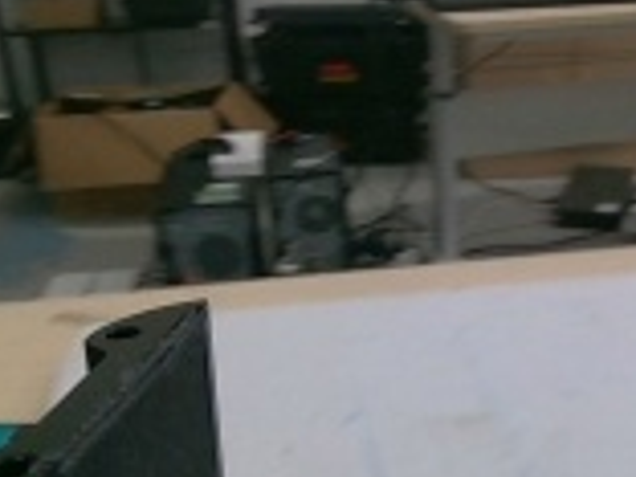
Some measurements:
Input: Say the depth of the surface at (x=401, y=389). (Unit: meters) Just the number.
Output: 0.38
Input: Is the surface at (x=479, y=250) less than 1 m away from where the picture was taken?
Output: No.
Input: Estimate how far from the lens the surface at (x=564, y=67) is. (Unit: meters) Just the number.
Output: 2.52
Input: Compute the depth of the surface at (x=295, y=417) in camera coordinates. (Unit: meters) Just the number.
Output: 0.37
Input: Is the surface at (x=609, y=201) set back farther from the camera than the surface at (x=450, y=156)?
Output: Yes.
